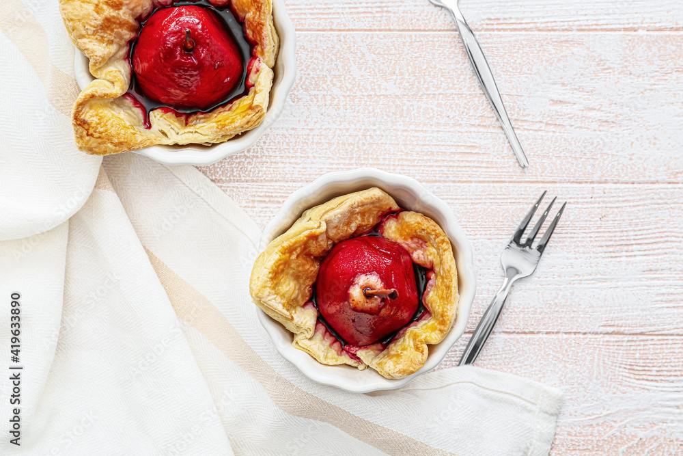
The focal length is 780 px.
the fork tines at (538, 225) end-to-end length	0.034 m
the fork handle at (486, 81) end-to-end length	0.105 m
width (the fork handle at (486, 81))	0.008 m
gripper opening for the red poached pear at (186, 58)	0.056 m
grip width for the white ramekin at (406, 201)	0.111 m
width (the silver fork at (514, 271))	0.017 m
